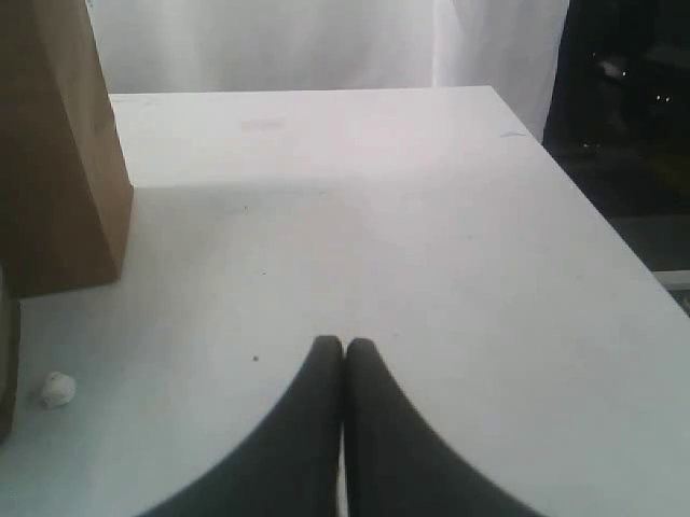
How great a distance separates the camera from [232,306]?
14.88 inches

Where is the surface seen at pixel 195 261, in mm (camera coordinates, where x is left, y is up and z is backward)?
(117, -20, -420)

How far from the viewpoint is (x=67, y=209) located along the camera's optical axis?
0.35m

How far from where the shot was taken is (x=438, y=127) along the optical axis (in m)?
0.62

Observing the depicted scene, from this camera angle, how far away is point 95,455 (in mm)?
285

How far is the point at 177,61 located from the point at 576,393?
2.216 ft

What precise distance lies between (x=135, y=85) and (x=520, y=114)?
58.6cm

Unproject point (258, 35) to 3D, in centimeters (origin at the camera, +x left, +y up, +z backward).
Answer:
(12.0, 28.4, -75.2)

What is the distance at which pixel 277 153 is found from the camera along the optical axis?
56.9 centimetres

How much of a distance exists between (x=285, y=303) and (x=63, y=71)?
7.93 inches

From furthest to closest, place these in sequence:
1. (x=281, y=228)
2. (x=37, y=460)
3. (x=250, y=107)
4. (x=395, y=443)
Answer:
(x=250, y=107)
(x=281, y=228)
(x=37, y=460)
(x=395, y=443)

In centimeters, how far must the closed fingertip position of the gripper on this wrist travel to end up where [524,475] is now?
20.3

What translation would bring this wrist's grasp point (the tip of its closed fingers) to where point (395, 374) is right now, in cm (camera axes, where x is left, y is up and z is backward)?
(-3.2, -5.3, -20.8)

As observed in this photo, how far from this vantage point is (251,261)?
0.42m

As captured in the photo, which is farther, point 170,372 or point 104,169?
point 104,169

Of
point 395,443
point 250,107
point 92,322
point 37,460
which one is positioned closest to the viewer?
point 395,443

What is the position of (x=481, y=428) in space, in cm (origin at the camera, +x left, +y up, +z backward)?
(-7.7, -10.7, -29.8)

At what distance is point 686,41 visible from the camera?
5.247 feet

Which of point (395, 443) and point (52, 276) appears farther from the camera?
point (52, 276)

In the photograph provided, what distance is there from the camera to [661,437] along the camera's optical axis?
0.958ft

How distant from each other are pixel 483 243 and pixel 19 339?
1.126ft

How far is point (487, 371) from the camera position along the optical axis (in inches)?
13.01

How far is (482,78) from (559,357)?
56.7 cm

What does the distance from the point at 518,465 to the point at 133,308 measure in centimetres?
26.7

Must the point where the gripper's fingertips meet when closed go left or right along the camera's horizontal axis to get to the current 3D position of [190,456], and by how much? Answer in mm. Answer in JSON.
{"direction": "left", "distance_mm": 81}

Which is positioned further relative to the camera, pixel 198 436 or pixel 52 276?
pixel 52 276

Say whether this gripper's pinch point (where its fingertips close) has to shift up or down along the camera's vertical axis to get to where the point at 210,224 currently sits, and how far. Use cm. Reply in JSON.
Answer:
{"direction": "up", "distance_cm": 4.2}
